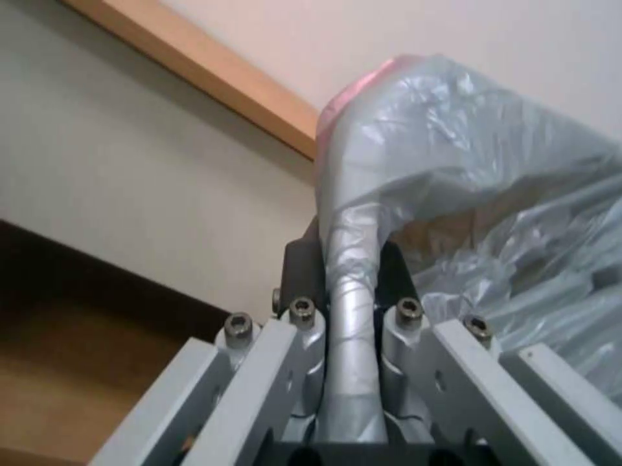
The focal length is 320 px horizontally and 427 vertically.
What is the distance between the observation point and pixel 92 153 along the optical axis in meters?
0.245

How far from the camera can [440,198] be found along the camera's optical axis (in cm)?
13.4

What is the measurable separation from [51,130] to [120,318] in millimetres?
344

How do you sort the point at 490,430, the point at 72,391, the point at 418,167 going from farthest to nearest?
the point at 72,391, the point at 418,167, the point at 490,430

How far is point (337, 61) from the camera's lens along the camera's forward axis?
57.7cm

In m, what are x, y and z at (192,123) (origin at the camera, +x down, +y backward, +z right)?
(-0.064, -0.248, -0.094)

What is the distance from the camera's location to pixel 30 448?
0.332 meters

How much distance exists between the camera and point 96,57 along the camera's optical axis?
0.736ft

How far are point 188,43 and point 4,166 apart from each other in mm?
161

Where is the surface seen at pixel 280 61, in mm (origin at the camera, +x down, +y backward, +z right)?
(-223, -549, -53)

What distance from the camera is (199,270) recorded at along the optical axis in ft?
0.957

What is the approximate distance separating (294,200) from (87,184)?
0.557ft

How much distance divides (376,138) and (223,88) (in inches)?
5.91

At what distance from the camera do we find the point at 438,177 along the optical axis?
12.8 cm

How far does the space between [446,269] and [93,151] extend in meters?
0.262

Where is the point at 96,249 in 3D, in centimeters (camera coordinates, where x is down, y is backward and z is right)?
(1.2, -27.1, -18.7)

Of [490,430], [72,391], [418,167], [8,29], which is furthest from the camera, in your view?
[72,391]

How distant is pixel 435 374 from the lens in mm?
83

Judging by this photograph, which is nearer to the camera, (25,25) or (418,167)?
(418,167)

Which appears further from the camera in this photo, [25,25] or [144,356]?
[144,356]

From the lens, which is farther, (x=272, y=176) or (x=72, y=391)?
(x=72, y=391)

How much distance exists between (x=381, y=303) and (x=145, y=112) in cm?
22.0

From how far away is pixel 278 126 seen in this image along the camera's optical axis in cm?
24.6
